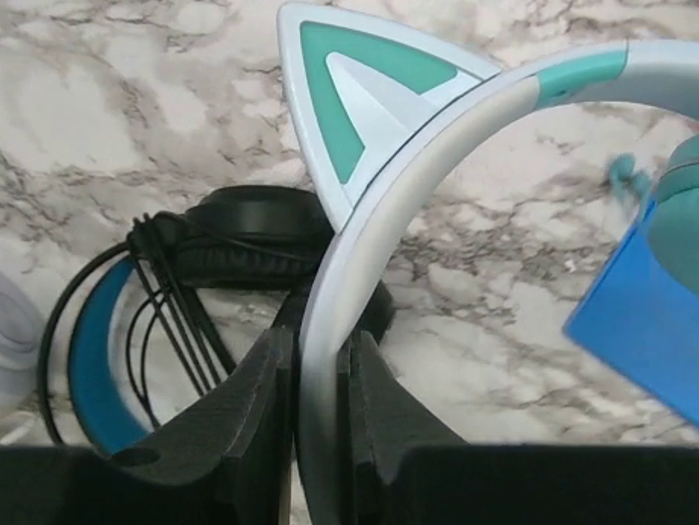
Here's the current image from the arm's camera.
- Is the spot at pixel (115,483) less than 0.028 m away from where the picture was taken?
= no
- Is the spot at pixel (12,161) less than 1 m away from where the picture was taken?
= yes
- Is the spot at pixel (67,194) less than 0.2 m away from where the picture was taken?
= no
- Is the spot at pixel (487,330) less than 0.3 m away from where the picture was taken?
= no
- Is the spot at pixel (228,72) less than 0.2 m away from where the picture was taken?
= no
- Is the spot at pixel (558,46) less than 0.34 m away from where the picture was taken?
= no
